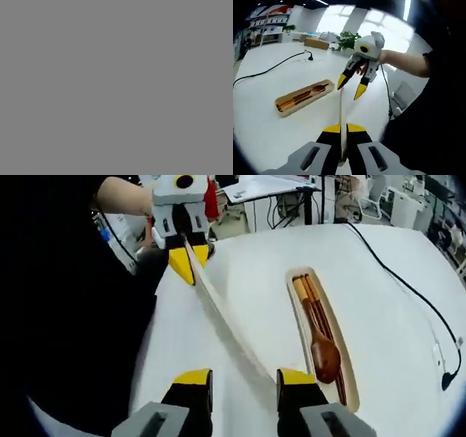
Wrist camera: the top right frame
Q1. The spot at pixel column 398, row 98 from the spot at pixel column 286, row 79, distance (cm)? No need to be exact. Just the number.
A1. 165

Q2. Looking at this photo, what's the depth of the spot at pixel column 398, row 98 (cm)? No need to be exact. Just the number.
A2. 128

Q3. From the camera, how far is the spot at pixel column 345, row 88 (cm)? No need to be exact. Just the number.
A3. 36

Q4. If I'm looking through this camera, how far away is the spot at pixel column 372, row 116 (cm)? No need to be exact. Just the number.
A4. 29

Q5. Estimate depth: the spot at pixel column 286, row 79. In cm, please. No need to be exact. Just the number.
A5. 23

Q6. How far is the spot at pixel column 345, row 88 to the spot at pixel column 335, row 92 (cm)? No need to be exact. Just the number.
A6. 7

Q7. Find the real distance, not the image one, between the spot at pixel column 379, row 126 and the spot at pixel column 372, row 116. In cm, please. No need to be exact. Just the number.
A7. 5

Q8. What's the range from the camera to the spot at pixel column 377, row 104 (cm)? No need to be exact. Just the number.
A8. 38

